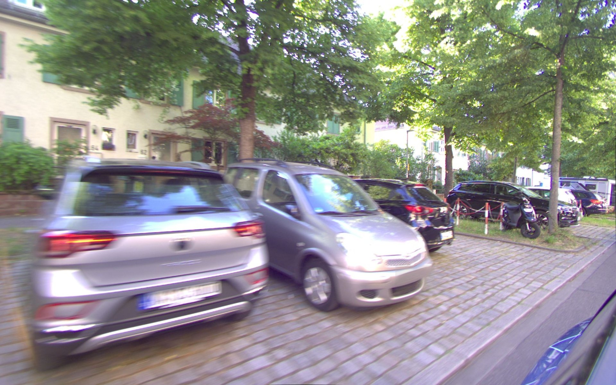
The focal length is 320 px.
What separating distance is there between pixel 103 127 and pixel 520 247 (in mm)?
15359

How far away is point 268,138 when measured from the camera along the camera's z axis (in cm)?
1508

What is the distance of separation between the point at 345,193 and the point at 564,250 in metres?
6.37

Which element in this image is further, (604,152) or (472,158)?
(472,158)

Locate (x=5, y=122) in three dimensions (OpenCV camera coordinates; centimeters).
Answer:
(-1071, -228, 1142)

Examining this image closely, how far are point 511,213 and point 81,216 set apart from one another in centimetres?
1073

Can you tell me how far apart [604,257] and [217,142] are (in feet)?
48.6

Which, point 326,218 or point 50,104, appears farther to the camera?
point 50,104

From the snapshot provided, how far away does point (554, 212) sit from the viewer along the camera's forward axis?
903 centimetres

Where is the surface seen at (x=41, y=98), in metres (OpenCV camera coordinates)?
(-9.94, -3.27, 12.05)

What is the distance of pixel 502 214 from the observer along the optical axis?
9.67 metres

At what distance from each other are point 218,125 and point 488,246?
10.8 m

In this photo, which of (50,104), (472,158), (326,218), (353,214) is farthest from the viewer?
(472,158)

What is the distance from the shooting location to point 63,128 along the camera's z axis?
41.4ft

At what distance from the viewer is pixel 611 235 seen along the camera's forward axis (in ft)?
33.3

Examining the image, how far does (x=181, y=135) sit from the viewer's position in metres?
12.4

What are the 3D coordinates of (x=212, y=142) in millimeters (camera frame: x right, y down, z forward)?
(-4805, -2350, 16673)

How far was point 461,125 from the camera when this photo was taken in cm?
1200

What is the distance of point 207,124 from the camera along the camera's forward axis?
1384cm

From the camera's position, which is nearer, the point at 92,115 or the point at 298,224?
the point at 298,224

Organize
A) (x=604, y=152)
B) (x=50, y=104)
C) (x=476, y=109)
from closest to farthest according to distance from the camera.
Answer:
1. (x=476, y=109)
2. (x=50, y=104)
3. (x=604, y=152)

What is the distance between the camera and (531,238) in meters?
8.37

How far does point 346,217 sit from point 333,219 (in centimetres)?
20
